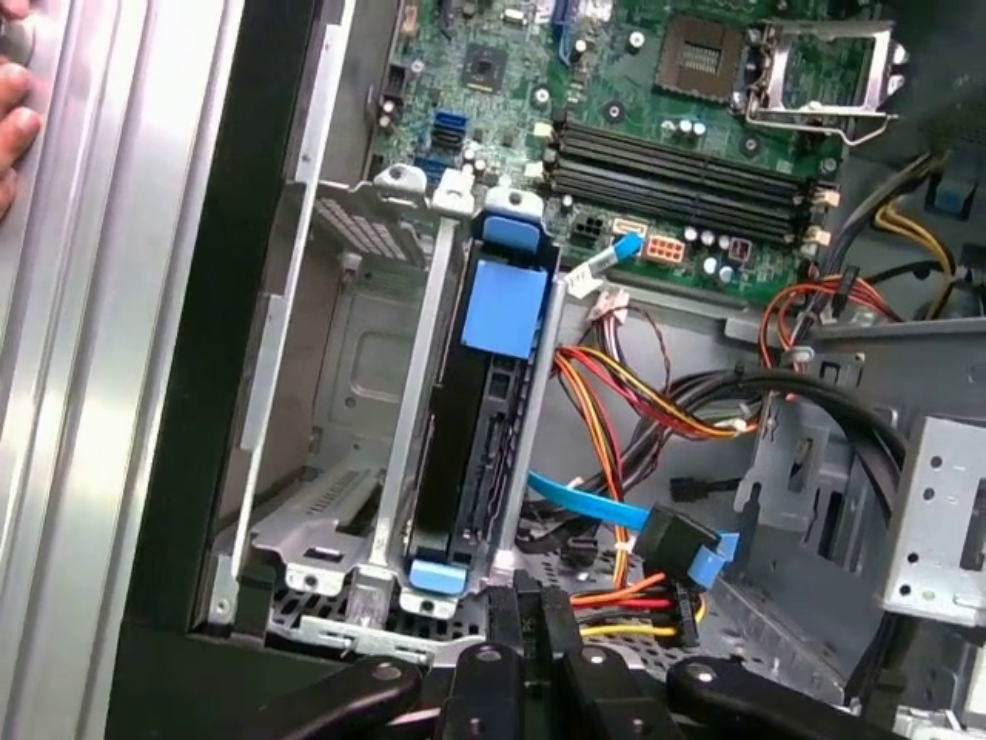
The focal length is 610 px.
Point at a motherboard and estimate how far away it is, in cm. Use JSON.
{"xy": [593, 104], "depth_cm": 31.9}
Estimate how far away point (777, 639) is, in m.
0.233
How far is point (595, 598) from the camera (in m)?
0.169
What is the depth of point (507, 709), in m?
0.091
